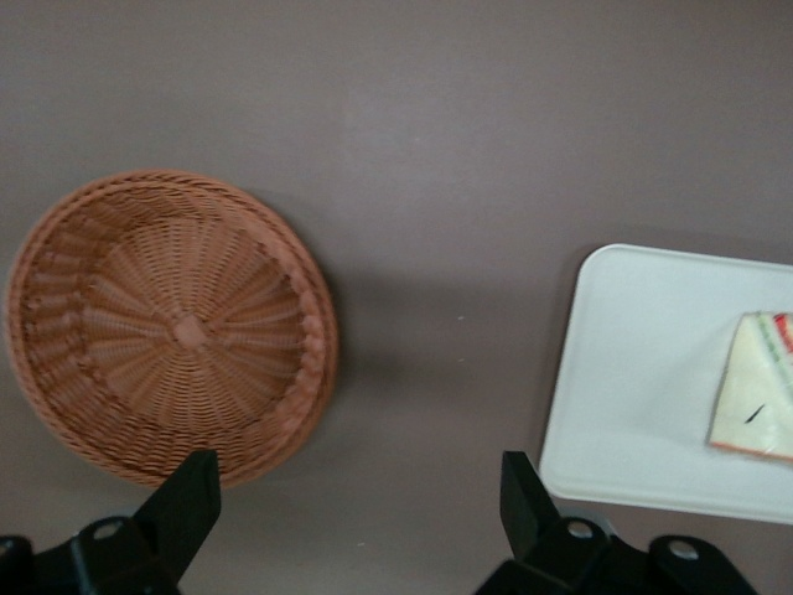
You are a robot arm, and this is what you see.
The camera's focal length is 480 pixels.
Which way must you shift to be aligned with the way round at column 172, row 326: left or right?

I'd say left.

From the tips of the fingers, how far forward along the approach axis is the way round at column 172, row 326?

Around 11.8 in to go.

